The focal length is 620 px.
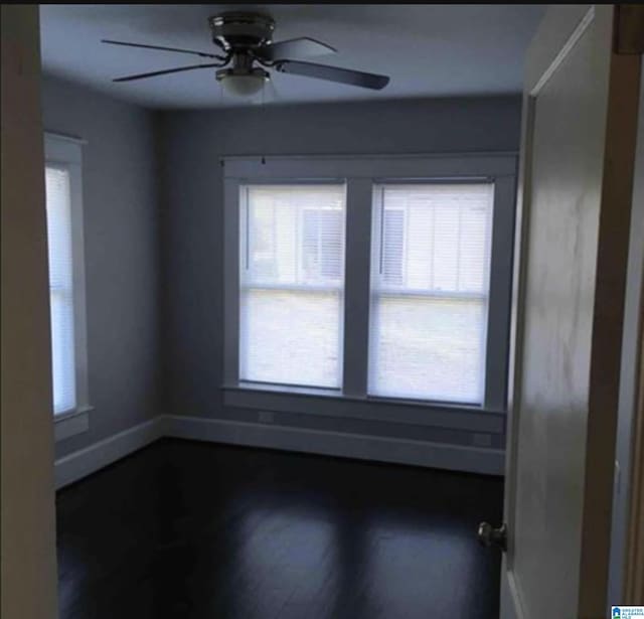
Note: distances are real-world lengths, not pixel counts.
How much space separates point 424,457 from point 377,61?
2729 millimetres

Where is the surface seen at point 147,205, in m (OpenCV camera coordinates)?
(-1.35, -0.80, 4.80)

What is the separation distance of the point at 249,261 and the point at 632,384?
3.92 meters

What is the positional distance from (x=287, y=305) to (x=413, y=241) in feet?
3.52

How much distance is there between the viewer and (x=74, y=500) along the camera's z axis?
3.88 meters

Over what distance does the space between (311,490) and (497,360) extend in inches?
60.9

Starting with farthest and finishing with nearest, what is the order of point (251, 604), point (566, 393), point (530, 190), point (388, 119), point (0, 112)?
point (388, 119)
point (251, 604)
point (530, 190)
point (566, 393)
point (0, 112)

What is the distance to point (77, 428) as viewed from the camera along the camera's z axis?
417 centimetres

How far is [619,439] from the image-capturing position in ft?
3.88

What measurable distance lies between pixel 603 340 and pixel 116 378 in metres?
4.20

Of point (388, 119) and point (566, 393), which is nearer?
point (566, 393)

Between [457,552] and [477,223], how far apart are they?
6.99 ft

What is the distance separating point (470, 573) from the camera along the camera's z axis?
3.12 m

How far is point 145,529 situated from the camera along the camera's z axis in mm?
3494

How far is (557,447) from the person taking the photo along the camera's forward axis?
101 cm

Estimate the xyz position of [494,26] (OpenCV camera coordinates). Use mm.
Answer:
(765, -1253, 2746)

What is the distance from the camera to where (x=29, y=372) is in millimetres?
878

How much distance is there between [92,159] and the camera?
13.7 ft

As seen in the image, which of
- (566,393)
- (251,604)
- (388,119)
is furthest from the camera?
(388,119)

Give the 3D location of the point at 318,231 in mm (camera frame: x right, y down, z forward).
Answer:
(-26, -572, 4570)

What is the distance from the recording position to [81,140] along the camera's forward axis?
4035 millimetres

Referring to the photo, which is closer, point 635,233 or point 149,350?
point 635,233

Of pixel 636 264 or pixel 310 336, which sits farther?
pixel 310 336
